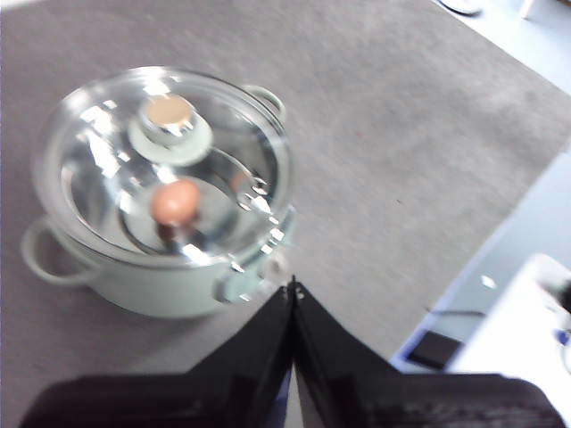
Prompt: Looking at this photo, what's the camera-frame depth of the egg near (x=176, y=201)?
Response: Close to 0.418 metres.

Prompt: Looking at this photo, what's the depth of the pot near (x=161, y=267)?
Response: Close to 0.336 metres.

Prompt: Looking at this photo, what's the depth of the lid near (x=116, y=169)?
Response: Close to 0.436 metres.

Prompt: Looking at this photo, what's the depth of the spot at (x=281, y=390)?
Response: Close to 0.109 metres.

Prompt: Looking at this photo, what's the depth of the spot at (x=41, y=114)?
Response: Close to 0.568 metres.

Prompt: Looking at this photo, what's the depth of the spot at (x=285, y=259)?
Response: Close to 0.517 metres.

